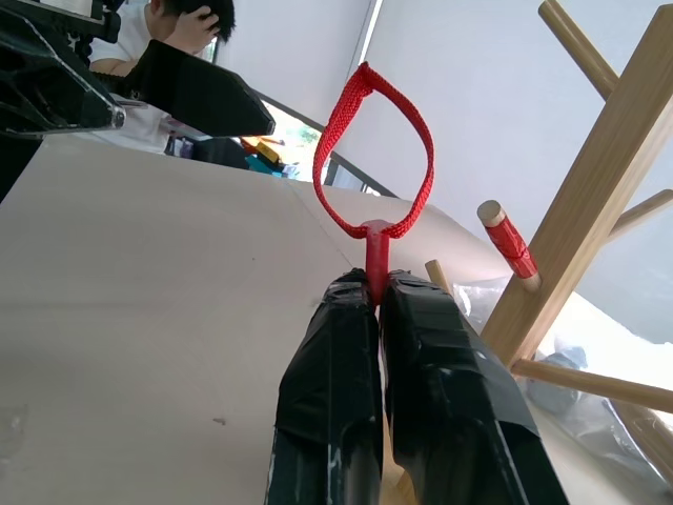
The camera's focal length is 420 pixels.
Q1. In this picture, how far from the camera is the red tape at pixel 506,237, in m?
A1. 0.149 m

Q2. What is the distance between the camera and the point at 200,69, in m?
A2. 0.167 m

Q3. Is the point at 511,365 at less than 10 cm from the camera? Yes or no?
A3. no

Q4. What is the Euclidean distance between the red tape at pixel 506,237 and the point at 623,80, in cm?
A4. 7.4 cm

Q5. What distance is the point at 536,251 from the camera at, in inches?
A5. 6.9 in

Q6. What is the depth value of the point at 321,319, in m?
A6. 0.072 m

